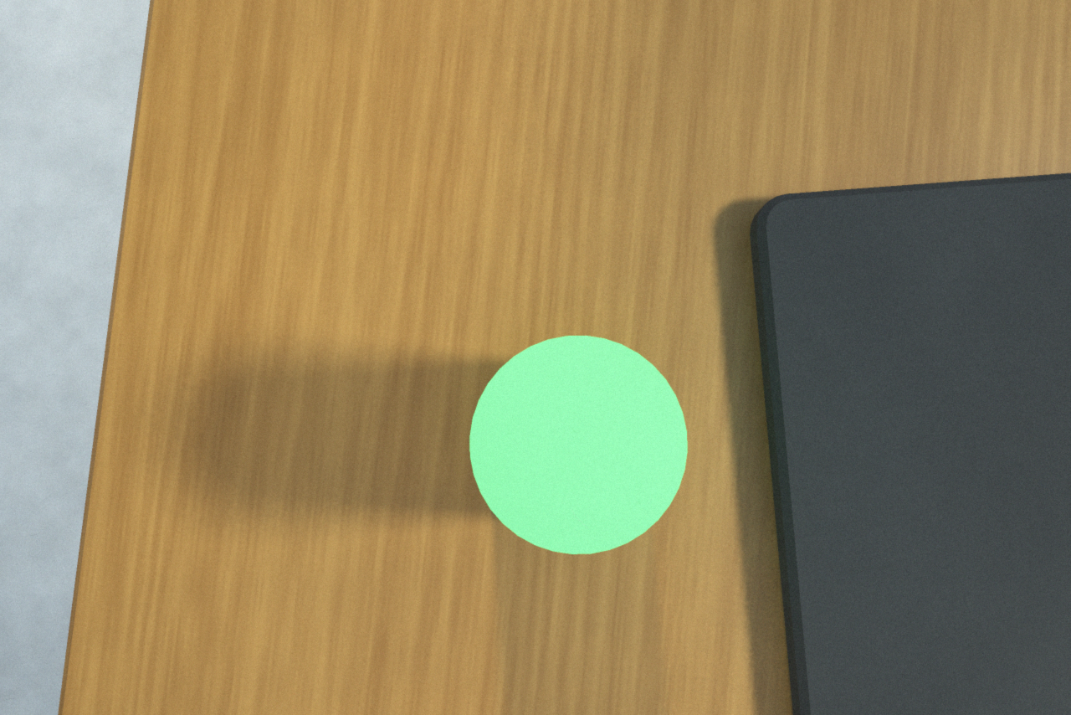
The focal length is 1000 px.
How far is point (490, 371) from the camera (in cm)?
26.1
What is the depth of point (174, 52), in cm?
26.7
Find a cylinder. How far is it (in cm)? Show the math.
Position in the image: (578, 444)
Endpoints: (578, 336), (578, 553)
Size in the image = 553 - 336 = 217 px
True size ~ 4.0 cm
Depth = focal length * true size / size in the image = 1000 * 4.0 / 217 = 18.4 cm
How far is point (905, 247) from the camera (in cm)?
25.1
